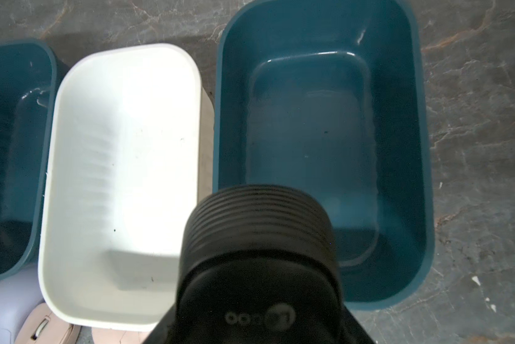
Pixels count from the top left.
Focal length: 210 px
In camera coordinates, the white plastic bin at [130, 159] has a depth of 25.9 cm.
